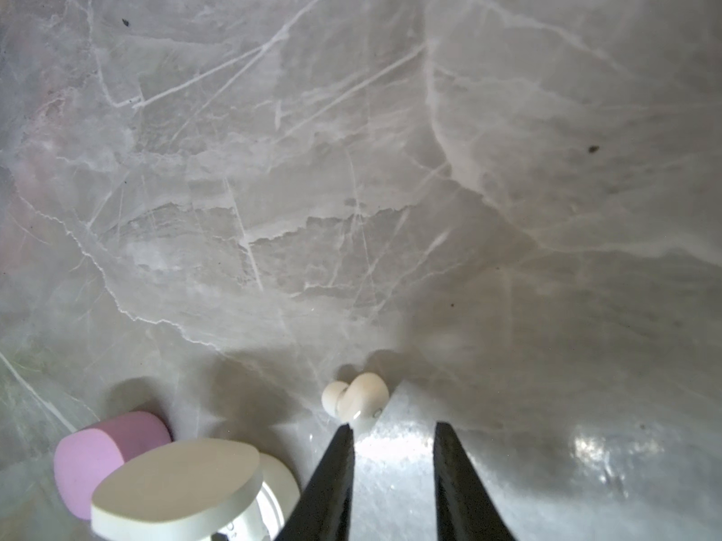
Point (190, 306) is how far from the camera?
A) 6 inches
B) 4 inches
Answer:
A) 6 inches
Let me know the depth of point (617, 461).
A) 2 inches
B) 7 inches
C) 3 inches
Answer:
C) 3 inches
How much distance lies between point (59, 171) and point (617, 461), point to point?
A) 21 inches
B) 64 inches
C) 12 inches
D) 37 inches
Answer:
C) 12 inches
